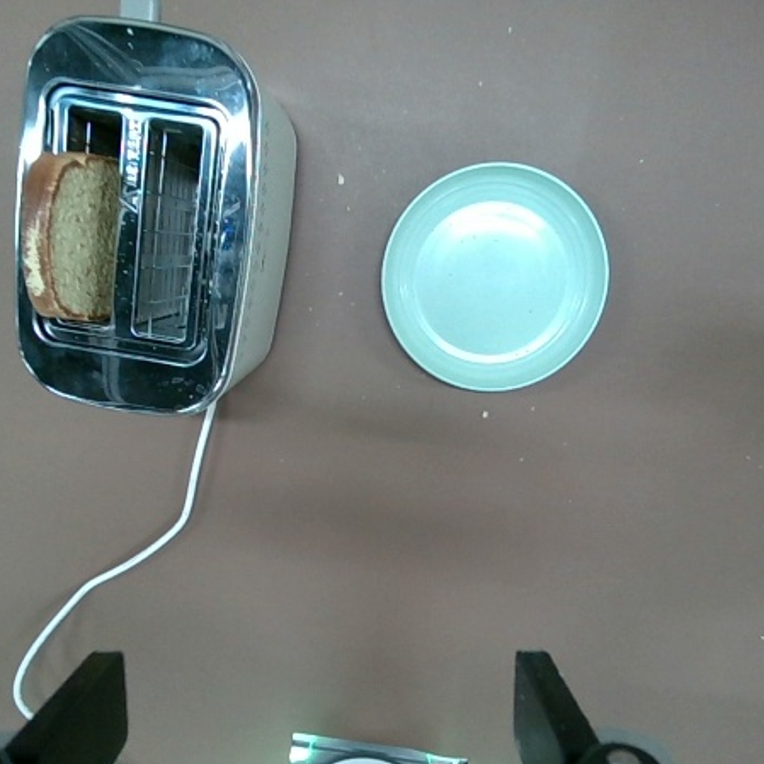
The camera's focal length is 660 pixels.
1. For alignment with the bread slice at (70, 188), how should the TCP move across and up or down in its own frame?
Left by 16.8 cm and up by 17.9 cm.
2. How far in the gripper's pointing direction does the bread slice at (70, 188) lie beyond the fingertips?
24.9 cm.
